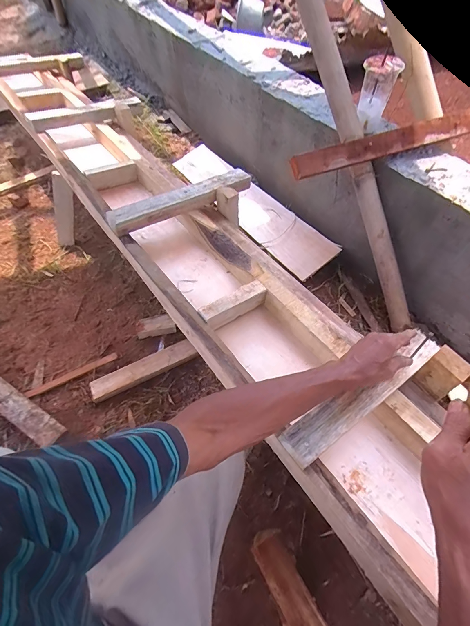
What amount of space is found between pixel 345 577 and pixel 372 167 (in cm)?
92.4

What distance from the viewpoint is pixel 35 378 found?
0.884 meters

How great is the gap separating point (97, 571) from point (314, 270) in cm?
89.4

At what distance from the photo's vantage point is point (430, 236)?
80.8 centimetres

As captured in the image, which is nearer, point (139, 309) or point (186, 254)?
point (186, 254)

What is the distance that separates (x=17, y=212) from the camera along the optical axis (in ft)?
4.092

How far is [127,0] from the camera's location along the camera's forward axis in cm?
154.2

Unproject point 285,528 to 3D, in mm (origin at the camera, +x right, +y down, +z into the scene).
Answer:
(112, 474, 713)

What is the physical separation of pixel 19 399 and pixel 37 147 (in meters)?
1.053

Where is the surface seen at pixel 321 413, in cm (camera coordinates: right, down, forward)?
(13.6, 15.8, 51.0)

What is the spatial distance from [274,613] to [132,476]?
62.6 centimetres

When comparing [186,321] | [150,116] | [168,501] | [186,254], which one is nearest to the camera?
[168,501]

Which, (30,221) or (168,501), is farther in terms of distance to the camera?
(30,221)

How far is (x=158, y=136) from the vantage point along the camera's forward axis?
5.101 feet

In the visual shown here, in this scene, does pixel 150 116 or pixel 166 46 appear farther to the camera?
pixel 150 116

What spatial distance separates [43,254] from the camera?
1.157 meters

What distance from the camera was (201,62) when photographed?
127.9 cm

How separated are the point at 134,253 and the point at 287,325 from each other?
15.40 inches

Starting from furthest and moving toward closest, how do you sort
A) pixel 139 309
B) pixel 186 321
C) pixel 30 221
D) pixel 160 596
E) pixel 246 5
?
pixel 246 5 > pixel 30 221 > pixel 139 309 > pixel 186 321 > pixel 160 596

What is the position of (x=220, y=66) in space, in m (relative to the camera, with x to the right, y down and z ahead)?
(-0.052, -0.886, 1.167)

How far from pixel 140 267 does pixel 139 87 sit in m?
1.671

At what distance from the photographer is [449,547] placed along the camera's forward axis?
24.3cm

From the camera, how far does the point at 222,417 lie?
0.358m
